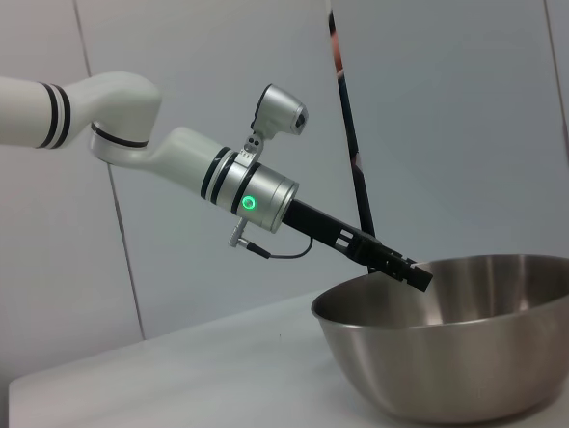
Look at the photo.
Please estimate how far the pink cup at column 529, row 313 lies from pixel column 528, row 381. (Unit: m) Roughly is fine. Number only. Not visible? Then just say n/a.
n/a
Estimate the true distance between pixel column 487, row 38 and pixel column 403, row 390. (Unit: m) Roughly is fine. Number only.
0.47
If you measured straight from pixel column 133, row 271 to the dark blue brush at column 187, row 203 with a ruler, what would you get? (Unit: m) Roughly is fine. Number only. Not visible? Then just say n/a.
n/a
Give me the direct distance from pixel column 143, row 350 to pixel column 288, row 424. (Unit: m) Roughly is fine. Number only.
0.39
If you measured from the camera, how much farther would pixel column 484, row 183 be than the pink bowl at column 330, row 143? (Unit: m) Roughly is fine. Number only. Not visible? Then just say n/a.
n/a
